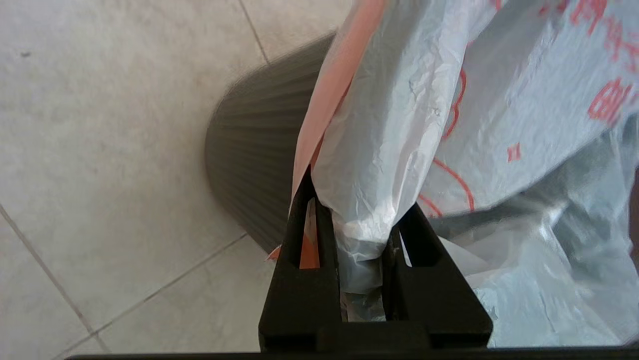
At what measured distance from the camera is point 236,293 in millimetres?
393

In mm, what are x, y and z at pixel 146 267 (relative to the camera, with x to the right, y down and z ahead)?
(-181, 87, 339)

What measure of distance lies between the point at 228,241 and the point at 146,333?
12.4 cm

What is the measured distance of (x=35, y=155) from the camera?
293mm

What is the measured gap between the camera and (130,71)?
0.338 meters

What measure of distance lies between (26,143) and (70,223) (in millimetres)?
79

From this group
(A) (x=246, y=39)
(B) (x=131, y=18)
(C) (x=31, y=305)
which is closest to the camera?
(C) (x=31, y=305)

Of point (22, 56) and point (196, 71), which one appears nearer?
point (22, 56)

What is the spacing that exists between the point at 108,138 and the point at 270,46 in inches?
8.96

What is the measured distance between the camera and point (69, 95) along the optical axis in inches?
12.13

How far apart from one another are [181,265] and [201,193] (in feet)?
0.270

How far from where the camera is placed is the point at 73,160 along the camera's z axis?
309 mm

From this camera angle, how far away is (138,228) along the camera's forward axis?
0.337 m

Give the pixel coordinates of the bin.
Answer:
(252, 174)

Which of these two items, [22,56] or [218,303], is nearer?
[22,56]

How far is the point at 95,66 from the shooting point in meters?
0.320

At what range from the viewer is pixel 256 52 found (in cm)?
42.0

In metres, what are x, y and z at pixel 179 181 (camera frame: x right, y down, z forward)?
(-0.156, -0.003, 0.363)
